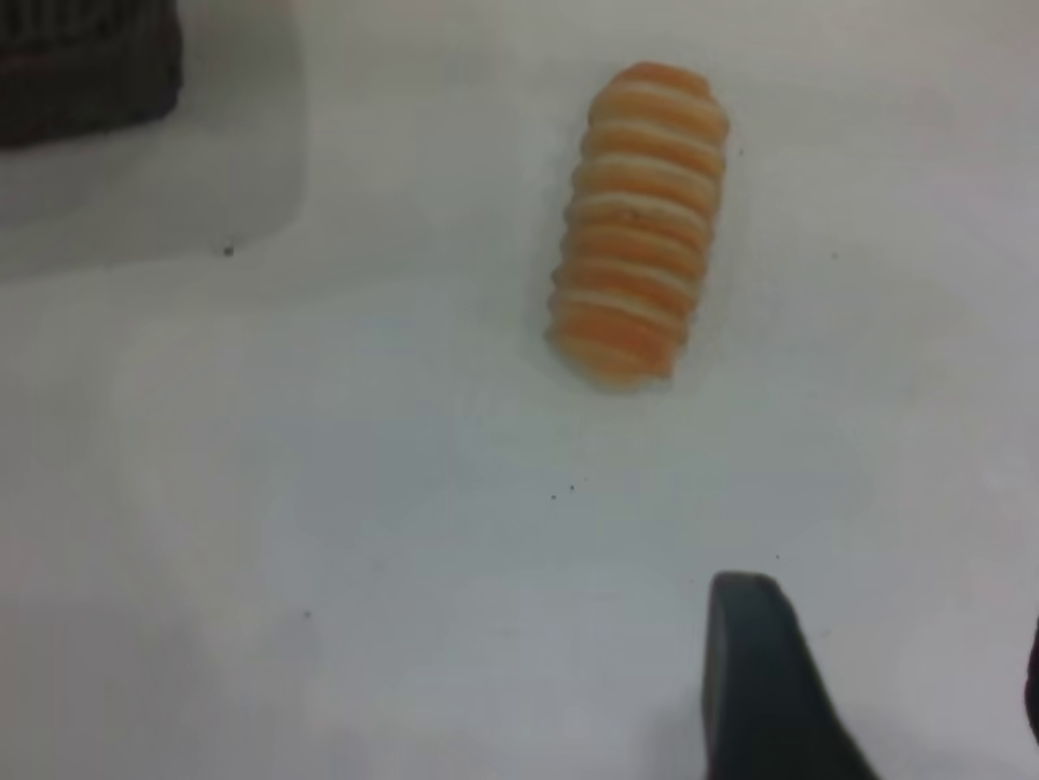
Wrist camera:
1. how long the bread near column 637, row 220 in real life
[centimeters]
I'd say 14.5cm.
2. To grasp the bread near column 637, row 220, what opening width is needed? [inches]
Close to 2.5in.
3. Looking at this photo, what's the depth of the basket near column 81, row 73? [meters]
It's about 0.454m away.
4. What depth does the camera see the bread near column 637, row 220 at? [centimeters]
Its depth is about 40.8cm.
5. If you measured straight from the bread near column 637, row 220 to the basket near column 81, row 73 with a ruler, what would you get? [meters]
I'd say 0.262m.
